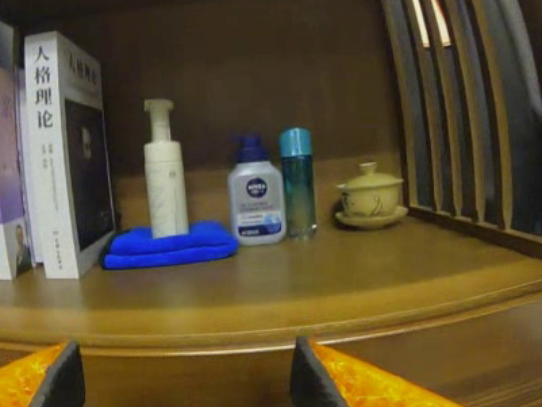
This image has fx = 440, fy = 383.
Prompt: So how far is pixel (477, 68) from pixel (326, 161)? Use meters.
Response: 0.251 m

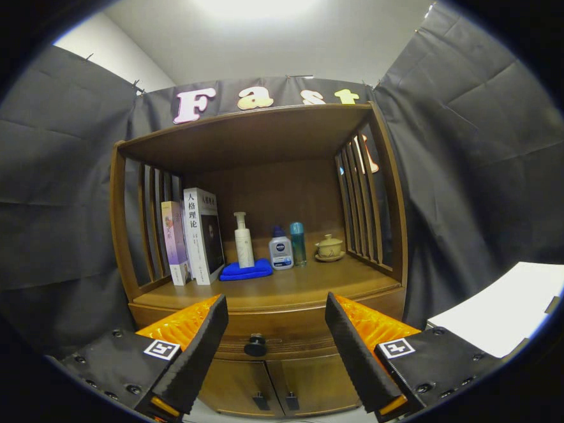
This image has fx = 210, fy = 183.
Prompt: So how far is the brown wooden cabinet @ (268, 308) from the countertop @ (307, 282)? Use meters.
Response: 0.128 m

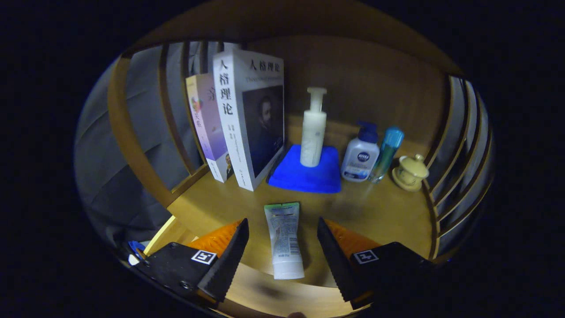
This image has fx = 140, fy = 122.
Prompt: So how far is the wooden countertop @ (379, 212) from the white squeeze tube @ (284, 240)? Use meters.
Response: 0.175 m

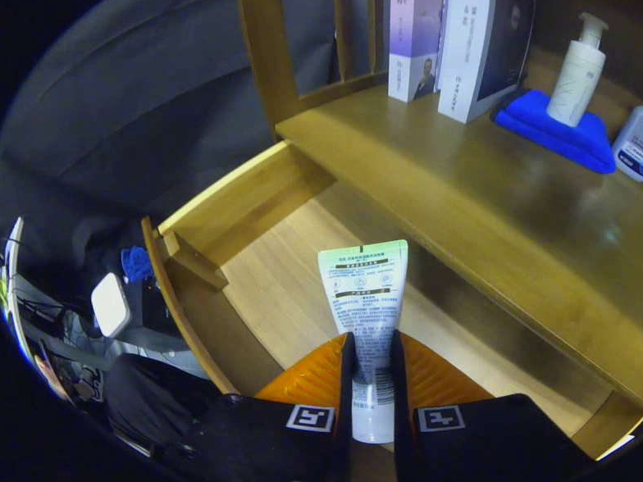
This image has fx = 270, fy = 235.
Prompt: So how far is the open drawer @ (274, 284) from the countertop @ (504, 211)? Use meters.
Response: 0.229 m

